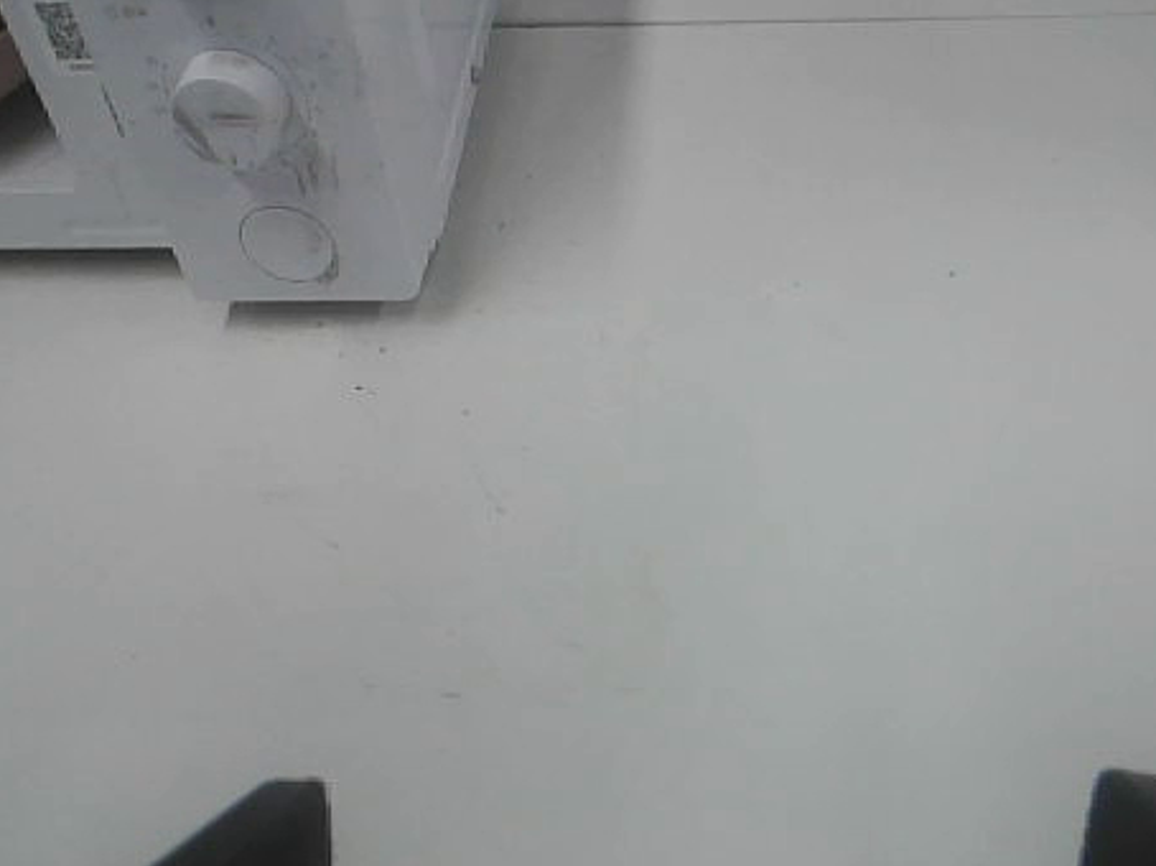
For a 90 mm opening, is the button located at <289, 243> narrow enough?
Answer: Yes
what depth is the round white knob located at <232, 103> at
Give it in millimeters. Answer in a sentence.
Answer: From where the picture was taken, the round white knob located at <232, 103> is about 435 mm away.
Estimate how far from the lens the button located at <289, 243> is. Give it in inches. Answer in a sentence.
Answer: The button located at <289, 243> appears at a camera distance of 19.7 in.
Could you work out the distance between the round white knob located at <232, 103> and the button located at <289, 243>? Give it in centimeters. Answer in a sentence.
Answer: Measured in 3D, the distance from the round white knob located at <232, 103> to the button located at <289, 243> is 7.2 cm.
